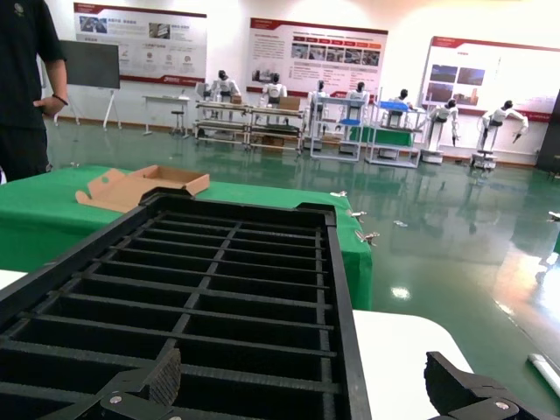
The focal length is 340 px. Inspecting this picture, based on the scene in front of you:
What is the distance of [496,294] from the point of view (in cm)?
234.4

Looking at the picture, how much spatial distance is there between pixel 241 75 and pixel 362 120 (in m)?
2.955

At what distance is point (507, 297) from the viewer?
7.569 feet

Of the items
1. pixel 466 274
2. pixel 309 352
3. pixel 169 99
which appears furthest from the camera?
pixel 169 99

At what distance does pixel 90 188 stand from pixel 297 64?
7363 mm

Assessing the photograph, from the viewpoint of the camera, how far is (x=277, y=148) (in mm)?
6927

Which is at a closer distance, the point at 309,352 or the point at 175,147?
the point at 309,352

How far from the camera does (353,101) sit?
6.571m

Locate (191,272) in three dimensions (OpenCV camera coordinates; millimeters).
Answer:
(-111, 74, 421)

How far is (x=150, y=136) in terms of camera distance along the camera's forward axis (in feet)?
23.697

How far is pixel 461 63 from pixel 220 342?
9.093 metres

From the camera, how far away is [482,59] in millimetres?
7629

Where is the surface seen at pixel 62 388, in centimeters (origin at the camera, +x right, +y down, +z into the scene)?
(-18.4, 14.7, 28.4)

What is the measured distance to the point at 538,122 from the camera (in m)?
8.008

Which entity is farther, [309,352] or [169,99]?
[169,99]

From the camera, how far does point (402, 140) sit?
679.9 centimetres

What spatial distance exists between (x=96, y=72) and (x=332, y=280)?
7857mm

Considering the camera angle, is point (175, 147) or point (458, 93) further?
point (458, 93)

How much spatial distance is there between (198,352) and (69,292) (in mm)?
168

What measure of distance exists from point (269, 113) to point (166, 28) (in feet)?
10.664

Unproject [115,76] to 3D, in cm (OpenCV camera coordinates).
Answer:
(-330.8, -270.7, 677.7)

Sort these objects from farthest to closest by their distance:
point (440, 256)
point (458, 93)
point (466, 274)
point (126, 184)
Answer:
point (458, 93) → point (440, 256) → point (466, 274) → point (126, 184)

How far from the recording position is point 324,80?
7.725 m
